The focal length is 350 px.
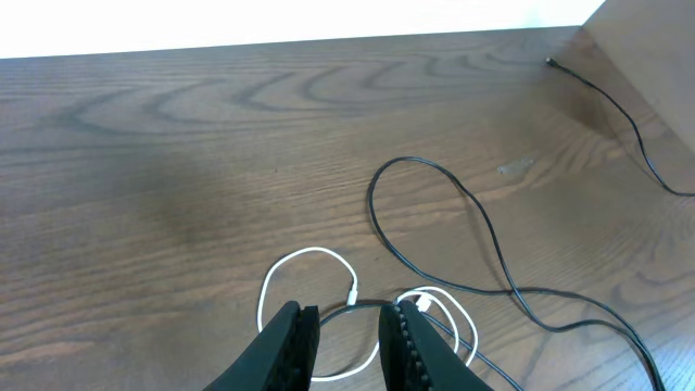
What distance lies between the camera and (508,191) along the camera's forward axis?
0.542m

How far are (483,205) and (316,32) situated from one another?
376 mm

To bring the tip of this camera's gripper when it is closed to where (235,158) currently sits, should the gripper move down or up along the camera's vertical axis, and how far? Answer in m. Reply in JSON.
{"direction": "up", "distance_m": 0.080}

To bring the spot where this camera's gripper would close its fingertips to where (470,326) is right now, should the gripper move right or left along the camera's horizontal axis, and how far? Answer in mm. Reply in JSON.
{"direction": "right", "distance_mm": 145}

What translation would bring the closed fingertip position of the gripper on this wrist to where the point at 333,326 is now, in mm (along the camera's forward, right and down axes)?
(280, -16, 105)

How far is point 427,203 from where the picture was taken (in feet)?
1.593

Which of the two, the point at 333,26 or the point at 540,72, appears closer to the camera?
the point at 333,26

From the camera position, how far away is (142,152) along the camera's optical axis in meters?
0.402

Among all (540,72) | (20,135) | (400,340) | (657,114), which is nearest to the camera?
(400,340)

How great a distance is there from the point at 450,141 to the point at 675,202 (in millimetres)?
476

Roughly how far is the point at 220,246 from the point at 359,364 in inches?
7.58

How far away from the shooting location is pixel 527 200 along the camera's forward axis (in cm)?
54.5

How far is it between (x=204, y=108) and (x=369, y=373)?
373 millimetres

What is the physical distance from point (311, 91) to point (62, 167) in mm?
314

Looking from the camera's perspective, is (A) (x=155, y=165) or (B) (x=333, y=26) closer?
(A) (x=155, y=165)

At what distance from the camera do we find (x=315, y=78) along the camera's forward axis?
53.4 centimetres

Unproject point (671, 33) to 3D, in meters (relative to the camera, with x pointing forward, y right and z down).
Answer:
(0.743, 0.682, -0.345)

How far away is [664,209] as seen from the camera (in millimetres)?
636

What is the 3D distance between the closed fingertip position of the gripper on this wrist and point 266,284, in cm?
29.6

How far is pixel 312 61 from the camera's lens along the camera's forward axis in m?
0.548

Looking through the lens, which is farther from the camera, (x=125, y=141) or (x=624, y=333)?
(x=624, y=333)

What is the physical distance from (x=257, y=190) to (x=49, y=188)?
20.7 cm

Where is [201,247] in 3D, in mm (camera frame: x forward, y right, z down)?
(373, -157, 54)

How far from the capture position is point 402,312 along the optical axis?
0.282 feet

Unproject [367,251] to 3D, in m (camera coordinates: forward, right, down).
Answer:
(0.427, 0.021, 0.067)

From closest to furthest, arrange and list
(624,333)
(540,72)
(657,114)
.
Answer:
(624,333) → (540,72) → (657,114)

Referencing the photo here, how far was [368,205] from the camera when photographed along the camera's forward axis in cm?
45.7
